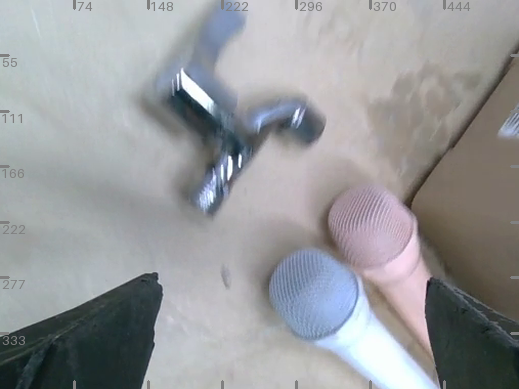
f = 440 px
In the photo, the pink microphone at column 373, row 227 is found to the right of the gripper.
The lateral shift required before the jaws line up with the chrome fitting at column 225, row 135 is 3.3 cm to the left.
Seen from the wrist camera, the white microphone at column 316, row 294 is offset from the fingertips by 0.8 cm to the right.
